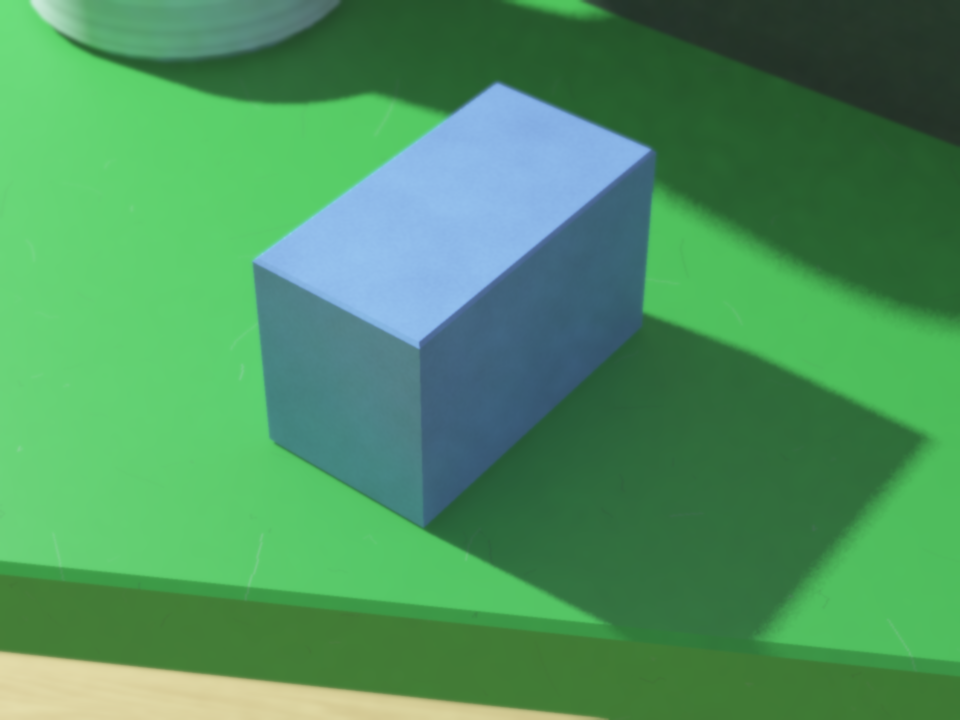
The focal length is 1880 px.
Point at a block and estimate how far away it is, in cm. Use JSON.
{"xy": [454, 298], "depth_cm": 37.2}
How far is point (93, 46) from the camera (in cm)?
53.1
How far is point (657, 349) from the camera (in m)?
0.44
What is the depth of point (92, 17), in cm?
52.1
